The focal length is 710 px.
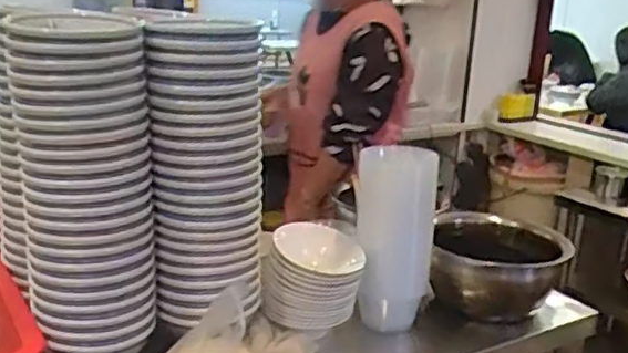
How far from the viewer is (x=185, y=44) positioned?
1042mm

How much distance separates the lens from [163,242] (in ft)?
3.759

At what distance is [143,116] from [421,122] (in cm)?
190.1

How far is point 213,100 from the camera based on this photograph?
1.090m

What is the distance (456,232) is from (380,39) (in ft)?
2.276

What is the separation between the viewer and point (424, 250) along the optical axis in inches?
56.38

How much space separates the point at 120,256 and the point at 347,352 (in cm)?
50.1

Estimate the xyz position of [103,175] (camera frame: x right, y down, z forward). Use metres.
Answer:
(-0.297, -0.002, 0.993)

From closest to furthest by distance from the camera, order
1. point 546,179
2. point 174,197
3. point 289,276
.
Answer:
point 174,197
point 289,276
point 546,179

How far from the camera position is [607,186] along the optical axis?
2.503m

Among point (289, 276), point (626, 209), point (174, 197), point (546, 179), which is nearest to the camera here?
point (174, 197)

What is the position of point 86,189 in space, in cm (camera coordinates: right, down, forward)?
(-31.8, 1.9, 98.5)

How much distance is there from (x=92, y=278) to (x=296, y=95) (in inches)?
44.90

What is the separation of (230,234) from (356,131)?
2.656 ft

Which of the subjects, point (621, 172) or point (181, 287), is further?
point (621, 172)

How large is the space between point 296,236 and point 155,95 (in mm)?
412

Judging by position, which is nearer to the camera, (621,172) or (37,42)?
(37,42)

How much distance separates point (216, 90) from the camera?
3.576ft

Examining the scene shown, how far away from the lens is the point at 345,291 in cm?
128.0

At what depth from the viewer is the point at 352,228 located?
1.543 m

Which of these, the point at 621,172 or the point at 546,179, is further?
the point at 546,179

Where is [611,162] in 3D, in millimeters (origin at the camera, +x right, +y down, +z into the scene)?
(1095, -53, 2611)

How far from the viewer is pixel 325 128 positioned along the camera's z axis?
1835 millimetres
